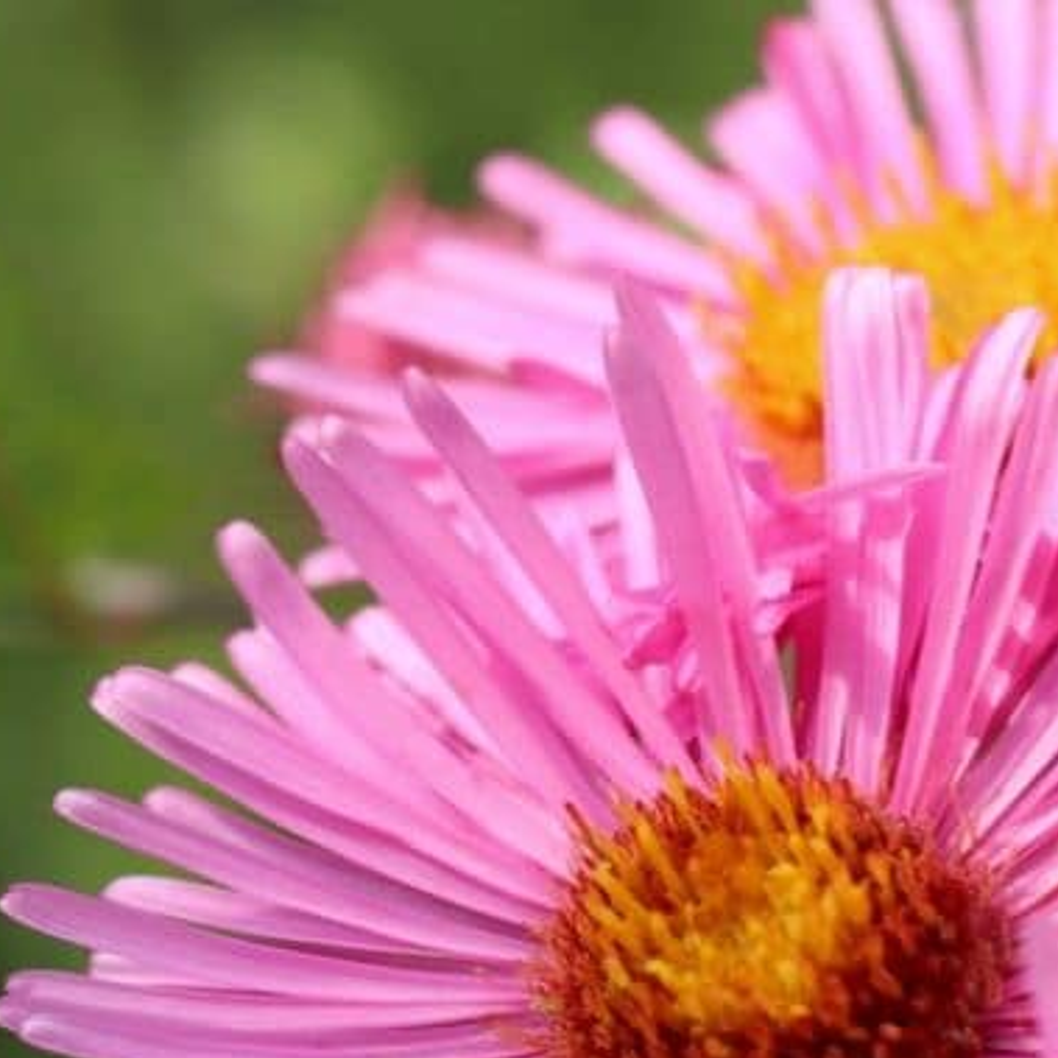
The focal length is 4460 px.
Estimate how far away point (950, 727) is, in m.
0.122
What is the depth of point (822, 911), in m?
0.120
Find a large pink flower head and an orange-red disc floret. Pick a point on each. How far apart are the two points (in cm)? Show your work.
Large pink flower head: at (746, 944), depth ~ 12.1 cm
Orange-red disc floret: at (766, 975), depth ~ 12.0 cm
Offset in the image plane ~ 0.1 cm
Depth offset = 12.1 - 12.0 = 0.1 cm
Straight-line distance = sqrt(offset in the image plane**2 + depth offset**2) = sqrt(0.1**2 + 0.1**2) = 0.1 cm
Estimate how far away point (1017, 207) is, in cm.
13.8
